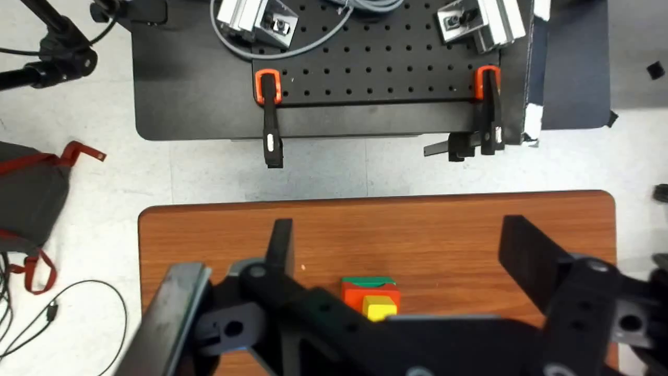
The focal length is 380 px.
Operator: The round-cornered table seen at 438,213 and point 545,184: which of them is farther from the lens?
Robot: Point 545,184
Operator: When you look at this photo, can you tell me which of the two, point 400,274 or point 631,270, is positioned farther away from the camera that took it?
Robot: Point 631,270
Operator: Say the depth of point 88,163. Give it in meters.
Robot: 1.20 metres
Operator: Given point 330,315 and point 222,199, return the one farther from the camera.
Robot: Point 222,199
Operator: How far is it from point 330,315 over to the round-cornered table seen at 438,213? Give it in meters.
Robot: 0.43 metres
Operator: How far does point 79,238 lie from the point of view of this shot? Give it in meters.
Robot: 1.21 metres
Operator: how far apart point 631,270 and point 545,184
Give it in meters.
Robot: 0.43 metres
